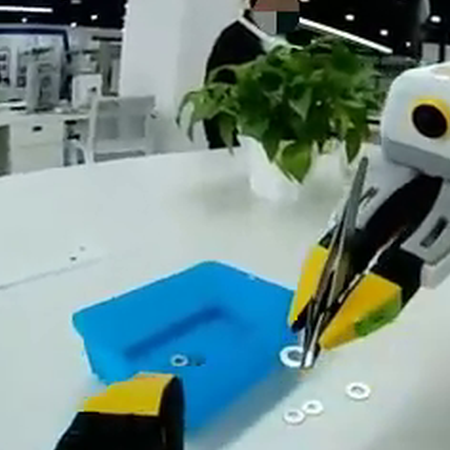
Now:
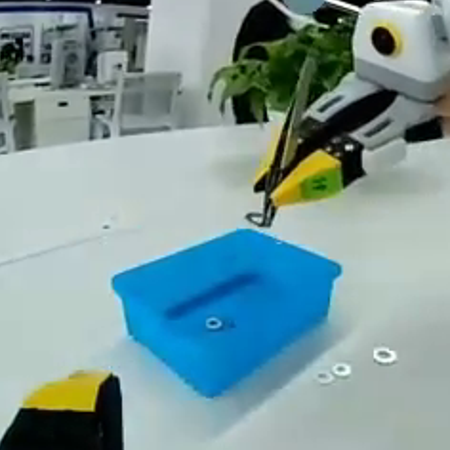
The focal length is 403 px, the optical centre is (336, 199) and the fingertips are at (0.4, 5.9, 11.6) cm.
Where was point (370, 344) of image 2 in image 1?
[344, 379]
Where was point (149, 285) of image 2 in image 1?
[111, 321]
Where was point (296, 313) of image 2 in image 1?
[265, 349]
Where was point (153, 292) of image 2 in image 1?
[115, 329]
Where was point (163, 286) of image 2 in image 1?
[125, 323]
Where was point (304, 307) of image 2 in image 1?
[272, 343]
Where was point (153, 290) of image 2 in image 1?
[115, 327]
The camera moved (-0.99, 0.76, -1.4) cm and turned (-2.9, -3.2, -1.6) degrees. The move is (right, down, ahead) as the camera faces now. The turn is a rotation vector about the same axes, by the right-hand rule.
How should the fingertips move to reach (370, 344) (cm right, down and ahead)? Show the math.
In image 1: (344, 379)
Lens distortion: too large to triangulate
Depth by eye ~ 33.6 cm
Right of the camera ~ 3.0 cm
Down from the camera ~ 12.6 cm
From the fingertips = (right, down, depth) - fingertips = (3.0, 12.6, 33.6) - (0.4, 5.9, 11.6) = (2.6, 6.7, 22.0) cm
If I closed now, would that point be between the fingertips? no
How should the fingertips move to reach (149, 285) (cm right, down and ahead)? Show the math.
In image 1: (111, 321)
Lens distortion: too large to triangulate
Depth by eye ~ 31.5 cm
Right of the camera ~ -16.1 cm
Down from the camera ~ 7.3 cm
From the fingertips = (right, down, depth) - fingertips = (-16.1, 7.3, 31.5) - (0.4, 5.9, 11.6) = (-16.5, 1.4, 19.9) cm
If I closed now, would that point be between the fingertips? no
